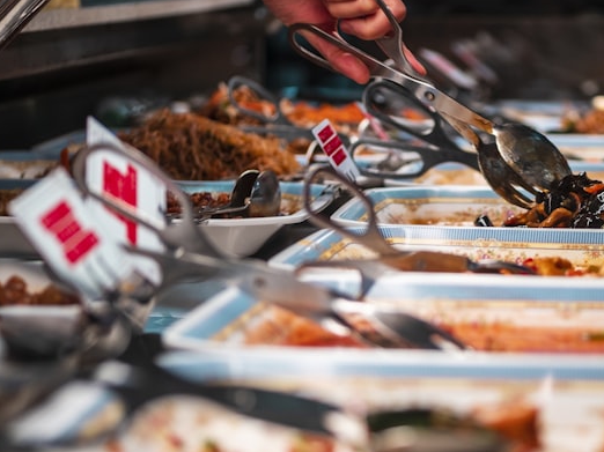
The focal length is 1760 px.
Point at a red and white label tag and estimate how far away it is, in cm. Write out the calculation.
Pixel: (124, 191)
Opposite edges: (91, 118), (159, 280)
Apparent size = sqrt((159 - 91)^2 + (280 - 118)^2) = 176 px
Actual size: about 9.0 cm
Distance from the camera = focal length * actual size / apparent size = 1760 * 9.0 / 176 = 90.0 cm
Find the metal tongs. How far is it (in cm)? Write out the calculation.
Pixel: (257, 274)
Opposite edges: (73, 177), (465, 347)
Apparent size = sqrt((465 - 73)^2 + (347 - 177)^2) = 427 px
Actual size: about 21.3 cm
Distance from the camera = focal length * actual size / apparent size = 1760 * 21.3 / 427 = 87.8 cm
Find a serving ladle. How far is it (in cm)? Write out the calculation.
Pixel: (507, 135)
Opposite edges: (294, 24), (553, 184)
Apparent size = sqrt((553 - 294)^2 + (184 - 24)^2) = 304 px
Actual size: about 20.8 cm
Distance from the camera = focal length * actual size / apparent size = 1760 * 20.8 / 304 = 120.4 cm
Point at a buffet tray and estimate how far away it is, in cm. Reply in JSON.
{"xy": [561, 420], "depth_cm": 80.5}
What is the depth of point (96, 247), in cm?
86.8
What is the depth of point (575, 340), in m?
0.93
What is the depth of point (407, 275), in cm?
96.1
